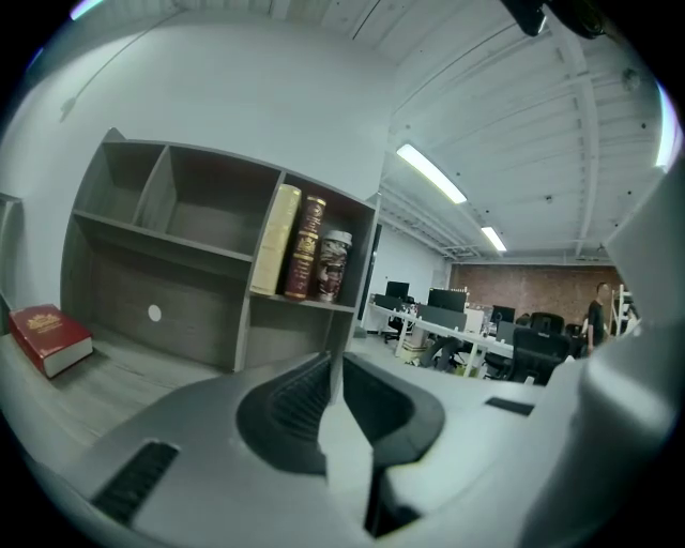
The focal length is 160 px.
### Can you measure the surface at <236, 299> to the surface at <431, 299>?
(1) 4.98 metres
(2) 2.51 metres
(2)

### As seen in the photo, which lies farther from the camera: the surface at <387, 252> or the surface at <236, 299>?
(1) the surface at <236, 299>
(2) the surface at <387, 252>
(2)

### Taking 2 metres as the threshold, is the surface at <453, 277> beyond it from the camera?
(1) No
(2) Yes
(2)

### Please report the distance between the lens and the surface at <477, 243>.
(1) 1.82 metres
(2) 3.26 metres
(2)

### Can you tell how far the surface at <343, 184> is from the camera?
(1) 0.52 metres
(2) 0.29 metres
(1)

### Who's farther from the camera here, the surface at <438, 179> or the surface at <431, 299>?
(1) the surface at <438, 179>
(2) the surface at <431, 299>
(2)

